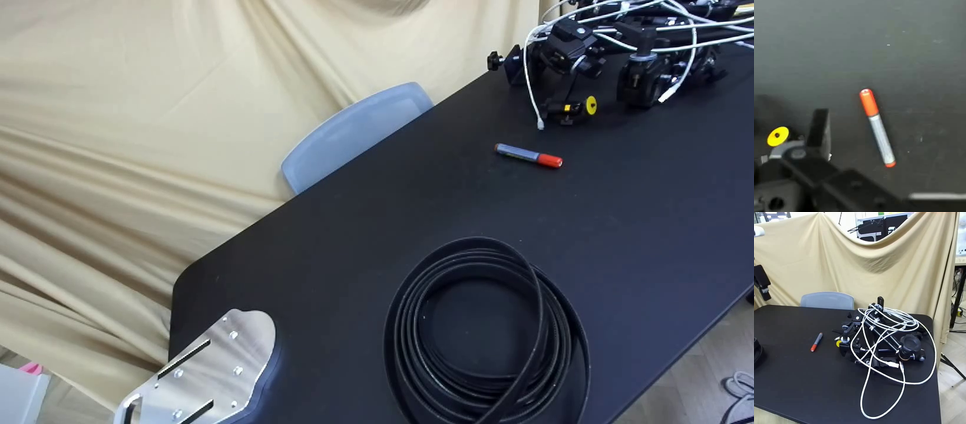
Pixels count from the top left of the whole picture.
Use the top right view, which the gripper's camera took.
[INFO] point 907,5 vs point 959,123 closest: Point 907,5
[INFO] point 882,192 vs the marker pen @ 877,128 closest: Point 882,192
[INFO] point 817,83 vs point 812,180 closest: Point 812,180
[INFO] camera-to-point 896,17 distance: 17.9 inches
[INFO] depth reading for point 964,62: 18.9 inches
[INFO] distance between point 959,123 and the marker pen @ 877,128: 5.0 inches
